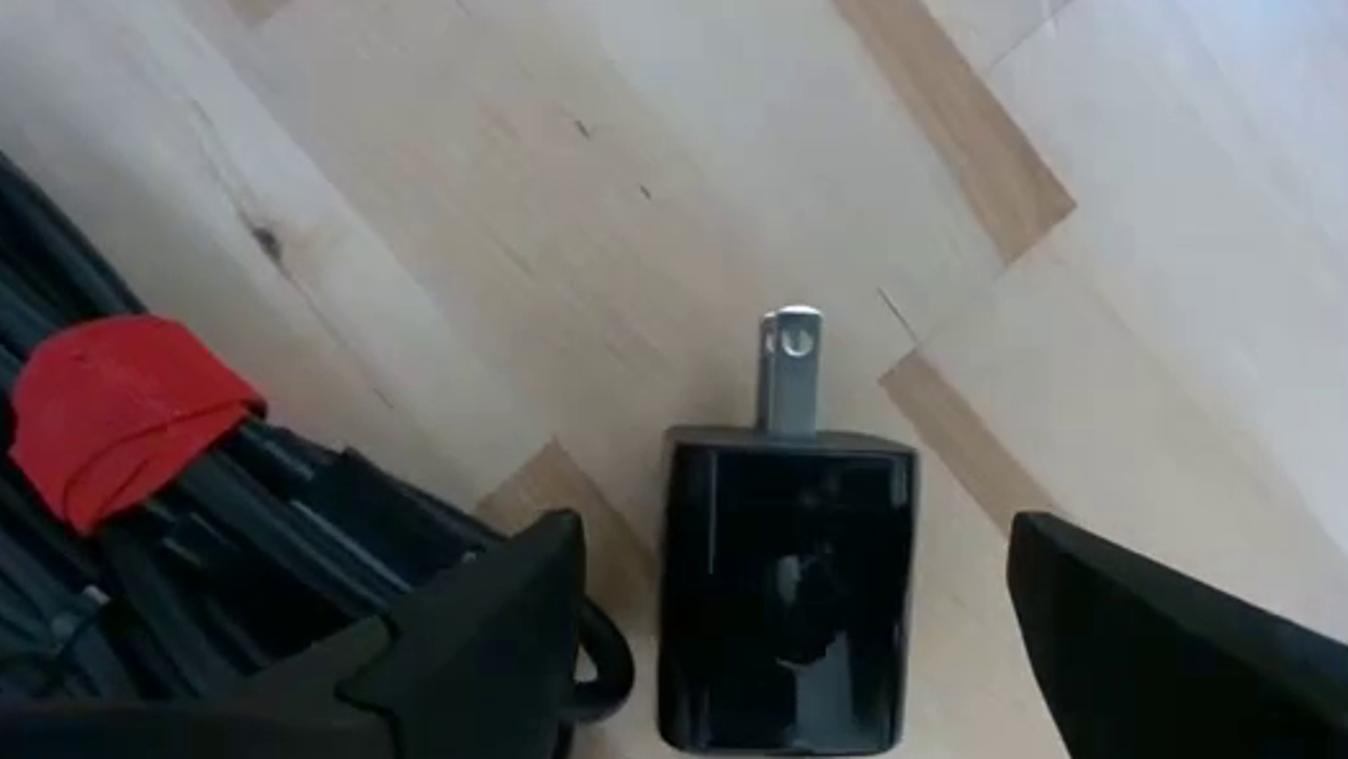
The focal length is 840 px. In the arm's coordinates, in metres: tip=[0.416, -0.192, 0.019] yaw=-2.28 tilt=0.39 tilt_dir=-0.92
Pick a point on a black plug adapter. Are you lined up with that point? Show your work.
Black plug adapter: at (788, 492)
Where the gripper would land: (805, 551)
Offset right in the picture ≈ -0.004 m
Offset up in the picture ≈ 0.009 m
Picture right, in the arm's axes = (cos(yaw), sin(yaw)) = (cos(-2.28), sin(-2.28)) = (-0.651, -0.759)
Picture up, in the arm's axes = (-sin(yaw), cos(yaw)) = (0.759, -0.651)
Move = offset right * picture right + offset up * picture up = -0.004 * (-0.651, -0.759) + 0.009 * (0.759, -0.651) = (0.009, -0.003) m
New position = tip + move = (0.416, -0.192) + (0.009, -0.003) = (0.425, -0.195) m
Distance to move = sqrt(0.009^2 + (-0.003)^2) = 0.009 m
Lined up (within 0.02 m)? 0.009 < 0.02, so yes
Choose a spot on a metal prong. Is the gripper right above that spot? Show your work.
Metal prong: at (788, 338)
Where the gripper would land: (805, 551)
Offset right in the picture ≈ -0.003 m
Offset up in the picture ≈ 0.028 m
Picture right, in the arm's axes = (cos(yaw), sin(yaw)) = (cos(-2.28), sin(-2.28)) = (-0.651, -0.759)
Picture up, in the arm's axes = (-sin(yaw), cos(yaw)) = (0.759, -0.651)
Move = offset right * picture right + offset up * picture up = -0.003 * (-0.651, -0.759) + 0.028 * (0.759, -0.651) = (0.023, -0.016) m
New position = tip + move = (0.416, -0.192) + (0.023, -0.016) = (0.439, -0.208) m
Distance to move = sqrt(0.023^2 + (-0.016)^2) = 0.028 m
Lined up (within 0.02 m)? 0.028 >= 0.02, so no
